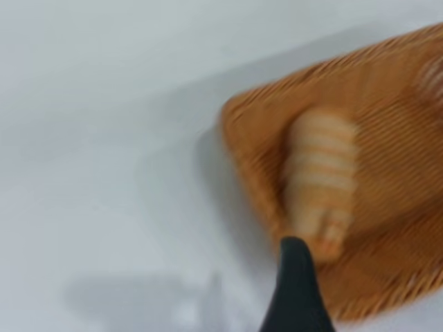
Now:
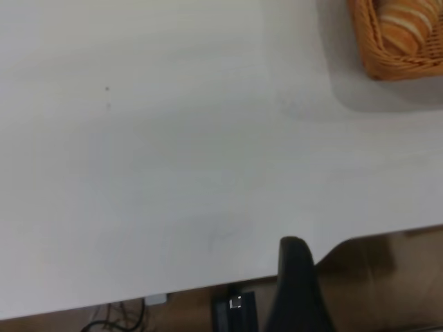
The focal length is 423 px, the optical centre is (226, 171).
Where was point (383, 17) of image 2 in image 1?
[299, 221]
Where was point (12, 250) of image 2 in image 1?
out of view
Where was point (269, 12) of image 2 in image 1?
[158, 211]
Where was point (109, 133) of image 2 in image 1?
out of view
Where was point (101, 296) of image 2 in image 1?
out of view
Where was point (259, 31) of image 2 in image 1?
[151, 242]
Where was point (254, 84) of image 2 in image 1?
[161, 319]
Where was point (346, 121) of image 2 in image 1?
out of view
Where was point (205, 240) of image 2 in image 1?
out of view
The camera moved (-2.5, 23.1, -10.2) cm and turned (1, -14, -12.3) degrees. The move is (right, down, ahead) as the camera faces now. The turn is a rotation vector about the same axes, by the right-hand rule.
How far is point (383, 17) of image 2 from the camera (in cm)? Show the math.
Match in image 1: (299, 221)
Lens distortion: small
Corrected for the turn = (299, 221) rotated by (-1, 14, 12.3) degrees = (397, 260)
Parallax in y = 260 - 17 = 243 px
Pixels from centre = 260 - 171 = 89 px
Depth = (focal length * move down - pixels from centre * move ahead) / parallax = (423 * 23.1 - 89 * (-10.2)) / 243 = (9771.3 - (-907.8)) / 243 = 10679.1 / 243 = 43.9 cm
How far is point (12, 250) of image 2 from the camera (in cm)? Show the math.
Match in image 1: out of view, so can't triangulate
Depth: about 42.6 cm
